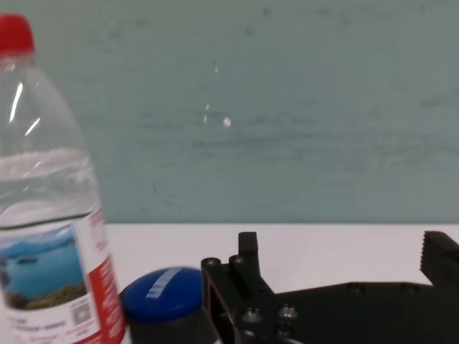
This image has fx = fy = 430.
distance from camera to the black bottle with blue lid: 30.4 centimeters
